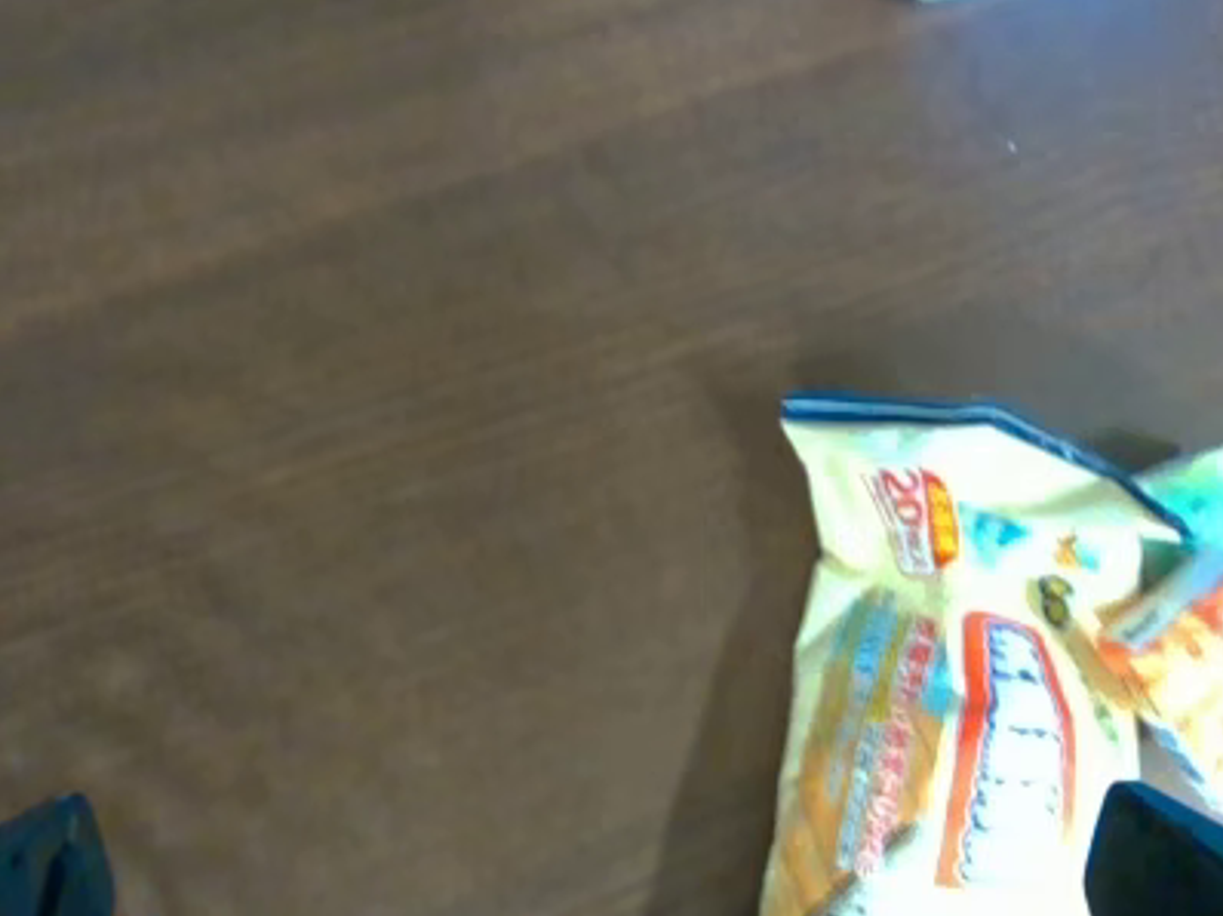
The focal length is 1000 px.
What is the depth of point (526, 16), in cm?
36.7
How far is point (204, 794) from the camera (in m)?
0.332
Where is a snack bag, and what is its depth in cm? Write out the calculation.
Position in the image: (960, 751)
Edges: (791, 716), (1131, 743)
Apparent span = √((1131 - 791)² + (743 - 716)²) = 341 px
True span ≈ 11.0 cm
Depth = focal length × true span / apparent span = 1000 × 11.0 / 341 = 32.3 cm
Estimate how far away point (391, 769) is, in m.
0.337
